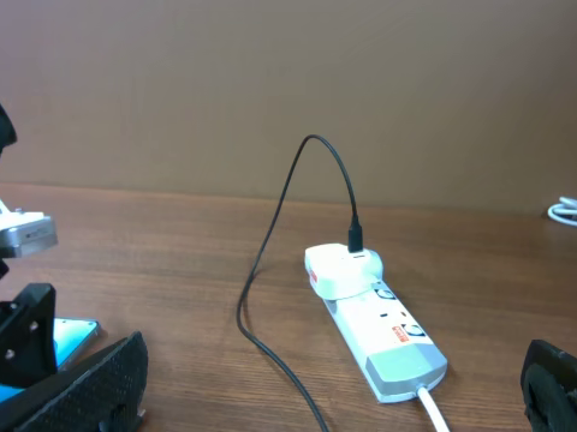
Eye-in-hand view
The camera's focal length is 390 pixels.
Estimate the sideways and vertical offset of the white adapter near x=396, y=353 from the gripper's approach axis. The alignment correction needed for the white adapter near x=396, y=353 in the gripper's frame is 4.8 cm to the right and 16.0 cm down.
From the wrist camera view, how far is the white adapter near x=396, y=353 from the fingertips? The separation between the fingertips and the white adapter near x=396, y=353 measures 23.7 cm.
